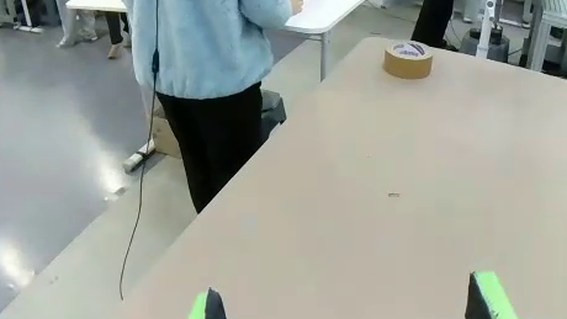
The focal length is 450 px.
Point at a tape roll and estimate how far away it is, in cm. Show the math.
Location: (408, 59)
Endpoints: (385, 60), (432, 60)
Apparent span = 432 - 385 = 47 px
True span ≈ 10.3 cm
Depth = focal length × true span / apparent span = 450 × 10.3 / 47 = 98.6 cm
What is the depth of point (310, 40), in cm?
321.1
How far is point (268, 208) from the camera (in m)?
0.63
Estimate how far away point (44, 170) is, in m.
2.08
